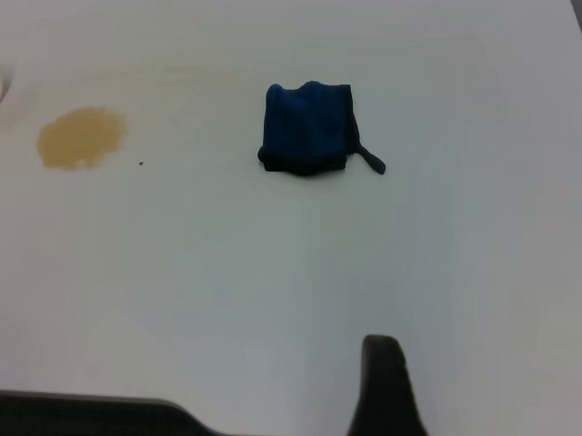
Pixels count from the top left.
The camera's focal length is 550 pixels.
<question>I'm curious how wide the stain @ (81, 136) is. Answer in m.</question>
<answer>That'd be about 0.097 m.</answer>
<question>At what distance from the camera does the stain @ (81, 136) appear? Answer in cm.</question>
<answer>Around 61.6 cm.</answer>
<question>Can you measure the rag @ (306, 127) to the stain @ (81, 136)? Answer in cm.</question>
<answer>About 25.0 cm apart.</answer>
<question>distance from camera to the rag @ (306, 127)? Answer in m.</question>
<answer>0.585 m, roughly.</answer>
